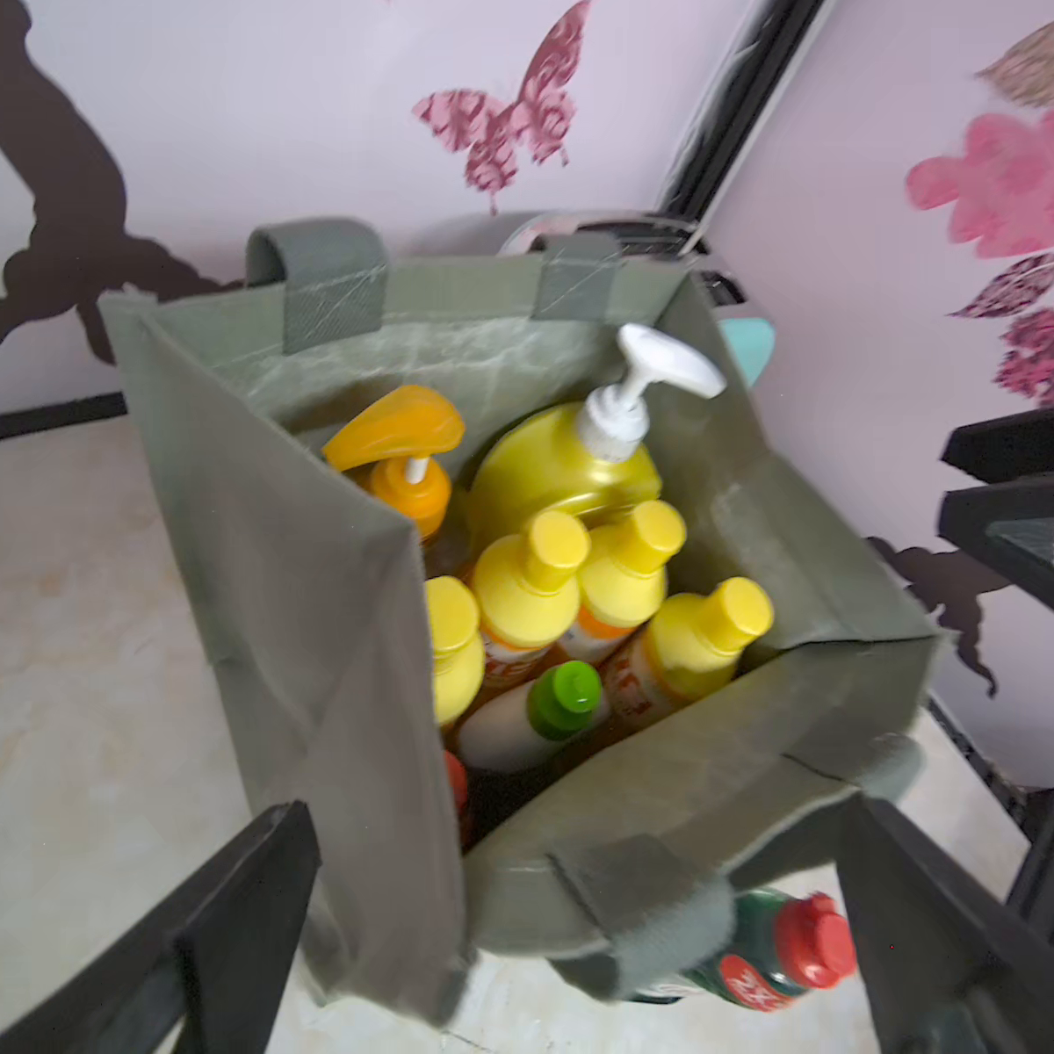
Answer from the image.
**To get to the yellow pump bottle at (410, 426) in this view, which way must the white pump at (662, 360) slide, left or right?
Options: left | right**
left

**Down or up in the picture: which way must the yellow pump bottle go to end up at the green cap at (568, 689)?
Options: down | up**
down

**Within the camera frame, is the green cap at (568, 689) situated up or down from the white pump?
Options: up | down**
down

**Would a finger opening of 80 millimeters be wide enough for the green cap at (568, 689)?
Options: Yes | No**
Yes

